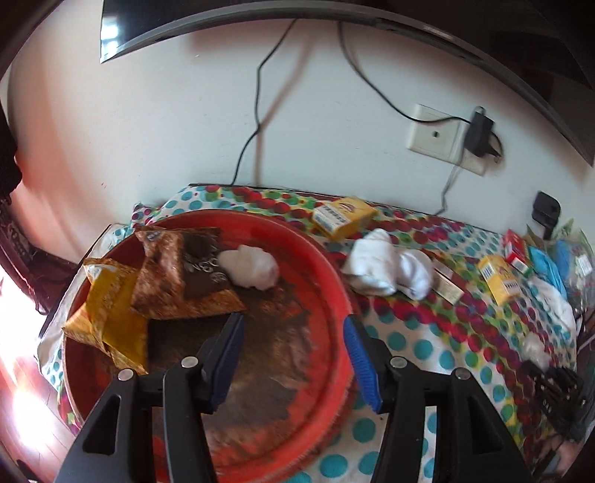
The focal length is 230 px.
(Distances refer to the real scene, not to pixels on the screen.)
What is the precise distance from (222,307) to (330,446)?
170 mm

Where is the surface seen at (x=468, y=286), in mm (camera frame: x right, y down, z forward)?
(268, 46, 272)

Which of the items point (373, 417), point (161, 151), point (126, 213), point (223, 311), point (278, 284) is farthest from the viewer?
point (126, 213)

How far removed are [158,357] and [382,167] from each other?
16.90 inches

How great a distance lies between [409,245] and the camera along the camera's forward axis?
1.069 feet

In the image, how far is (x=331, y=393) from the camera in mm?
176

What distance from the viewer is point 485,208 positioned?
0.36 metres

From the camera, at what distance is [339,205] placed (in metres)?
0.33

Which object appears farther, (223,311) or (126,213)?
(126,213)

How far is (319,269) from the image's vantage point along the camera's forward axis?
0.844 feet

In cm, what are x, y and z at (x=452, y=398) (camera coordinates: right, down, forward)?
(5.3, 4.7, 5.1)

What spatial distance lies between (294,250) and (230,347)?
201mm

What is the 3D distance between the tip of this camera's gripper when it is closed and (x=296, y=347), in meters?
0.10

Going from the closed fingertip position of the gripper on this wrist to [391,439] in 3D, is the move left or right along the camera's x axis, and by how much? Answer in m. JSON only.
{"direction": "right", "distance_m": 0.026}

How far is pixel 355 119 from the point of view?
1.013ft

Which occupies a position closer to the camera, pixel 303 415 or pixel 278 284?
pixel 303 415

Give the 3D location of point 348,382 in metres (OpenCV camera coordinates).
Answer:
(0.043, 0.099, 0.156)

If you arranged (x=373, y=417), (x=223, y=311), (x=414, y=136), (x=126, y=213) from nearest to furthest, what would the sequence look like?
(x=373, y=417) < (x=223, y=311) < (x=414, y=136) < (x=126, y=213)

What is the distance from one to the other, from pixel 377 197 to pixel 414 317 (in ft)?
0.81

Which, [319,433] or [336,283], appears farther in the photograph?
[336,283]

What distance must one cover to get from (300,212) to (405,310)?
21.9 cm

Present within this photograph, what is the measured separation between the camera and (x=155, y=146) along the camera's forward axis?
1.232ft

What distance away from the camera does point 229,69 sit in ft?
0.88

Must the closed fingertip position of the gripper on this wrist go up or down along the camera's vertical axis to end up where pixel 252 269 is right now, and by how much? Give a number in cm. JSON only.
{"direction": "up", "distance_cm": 2.1}

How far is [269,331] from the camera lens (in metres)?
0.22

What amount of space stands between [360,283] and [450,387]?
188mm

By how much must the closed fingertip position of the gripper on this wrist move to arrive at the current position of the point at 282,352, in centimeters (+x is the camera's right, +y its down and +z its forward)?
(-1.0, 5.9, 7.8)
